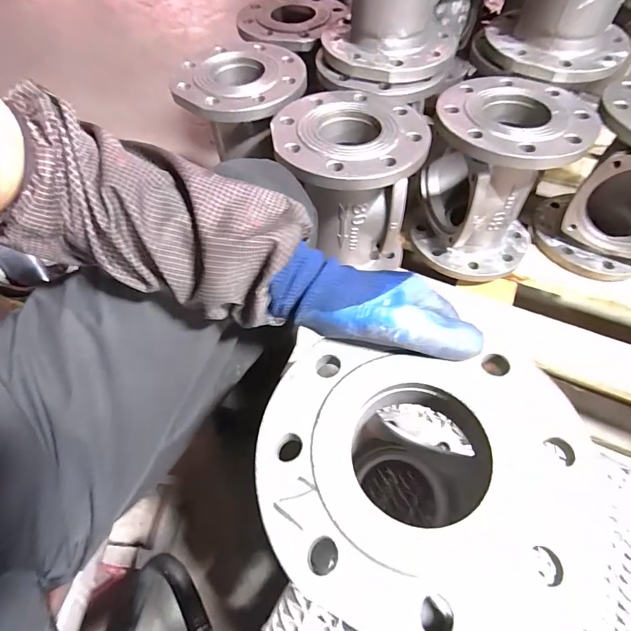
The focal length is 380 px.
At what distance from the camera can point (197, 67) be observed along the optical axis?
56.3 centimetres

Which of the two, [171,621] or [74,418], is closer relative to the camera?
[74,418]

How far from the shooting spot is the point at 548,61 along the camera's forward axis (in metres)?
0.516

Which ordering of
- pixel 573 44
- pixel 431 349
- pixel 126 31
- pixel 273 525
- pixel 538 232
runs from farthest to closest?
pixel 126 31
pixel 538 232
pixel 573 44
pixel 431 349
pixel 273 525

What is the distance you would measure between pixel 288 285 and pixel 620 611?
1.504 ft

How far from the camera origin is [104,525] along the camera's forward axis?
334mm

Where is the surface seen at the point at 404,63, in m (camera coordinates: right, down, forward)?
(0.121, -0.342, 0.519)

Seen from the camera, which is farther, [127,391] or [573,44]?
[573,44]

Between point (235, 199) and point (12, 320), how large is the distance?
231 mm

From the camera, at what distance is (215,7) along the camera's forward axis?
5.055 feet

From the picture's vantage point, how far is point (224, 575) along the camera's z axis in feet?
1.864

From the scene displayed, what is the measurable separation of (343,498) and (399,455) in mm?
192

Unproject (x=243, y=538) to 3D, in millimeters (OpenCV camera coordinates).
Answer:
(-107, 334, 572)

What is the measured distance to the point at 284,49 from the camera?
1.924 ft

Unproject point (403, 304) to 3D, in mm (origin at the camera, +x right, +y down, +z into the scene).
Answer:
(56, -7, 247)

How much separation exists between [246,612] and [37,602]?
33.9 cm

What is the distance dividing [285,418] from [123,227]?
0.168m

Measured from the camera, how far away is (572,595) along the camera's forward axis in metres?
0.379

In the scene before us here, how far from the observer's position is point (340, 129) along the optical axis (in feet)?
1.650

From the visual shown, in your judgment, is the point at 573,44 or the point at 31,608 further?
the point at 573,44

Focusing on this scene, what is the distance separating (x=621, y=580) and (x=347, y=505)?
374 millimetres

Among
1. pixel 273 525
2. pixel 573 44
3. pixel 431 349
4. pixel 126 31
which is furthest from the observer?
pixel 126 31

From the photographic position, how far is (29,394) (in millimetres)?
304
